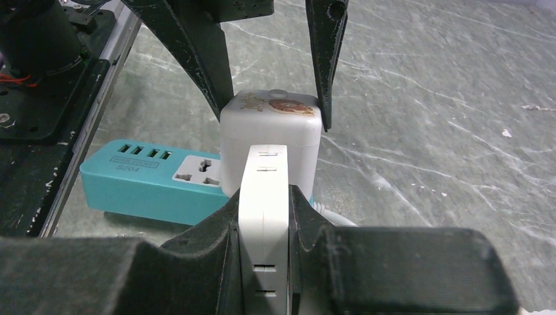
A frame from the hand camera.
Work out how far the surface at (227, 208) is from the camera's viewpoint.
Maybe 107 millimeters.

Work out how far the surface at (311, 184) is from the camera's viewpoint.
Maybe 170 millimeters.

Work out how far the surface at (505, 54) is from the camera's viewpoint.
Maybe 424 millimeters.

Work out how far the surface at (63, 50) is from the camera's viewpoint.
Maybe 265 millimeters.

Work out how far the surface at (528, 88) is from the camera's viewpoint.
Maybe 381 millimeters.

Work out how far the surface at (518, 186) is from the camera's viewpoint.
Maybe 282 millimeters.

